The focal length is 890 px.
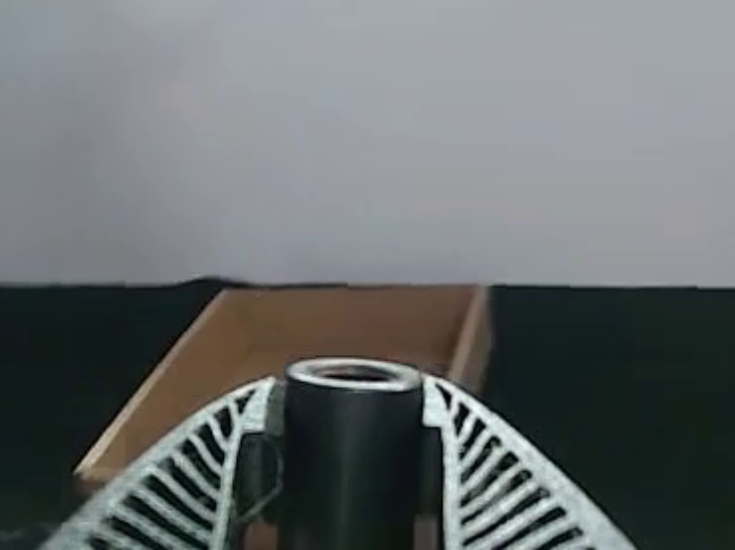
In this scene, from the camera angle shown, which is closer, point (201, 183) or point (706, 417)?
point (706, 417)

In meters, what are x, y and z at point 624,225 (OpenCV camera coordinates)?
(0.143, -0.028, 0.491)

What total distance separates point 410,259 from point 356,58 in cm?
12.5

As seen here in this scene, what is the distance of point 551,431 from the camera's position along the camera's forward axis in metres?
0.41

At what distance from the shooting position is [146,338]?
542mm

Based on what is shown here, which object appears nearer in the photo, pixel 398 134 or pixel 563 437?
pixel 563 437

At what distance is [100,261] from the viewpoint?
61.5 centimetres

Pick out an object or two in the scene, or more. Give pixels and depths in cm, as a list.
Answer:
- black sleeve (344, 487): 12.0 cm
- box (322, 334): 49.4 cm

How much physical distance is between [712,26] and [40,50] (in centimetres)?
38.2

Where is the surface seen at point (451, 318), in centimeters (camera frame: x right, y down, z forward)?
(4.4, 2.3, 46.6)

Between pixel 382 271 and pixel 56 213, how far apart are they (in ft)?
0.74

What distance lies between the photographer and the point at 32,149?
58.6 centimetres

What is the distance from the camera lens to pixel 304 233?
1.824ft

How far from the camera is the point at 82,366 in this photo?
524 millimetres

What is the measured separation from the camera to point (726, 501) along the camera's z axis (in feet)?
1.15

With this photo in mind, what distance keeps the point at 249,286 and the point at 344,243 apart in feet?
0.24

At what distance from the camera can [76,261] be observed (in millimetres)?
621

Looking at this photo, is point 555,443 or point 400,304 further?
point 400,304
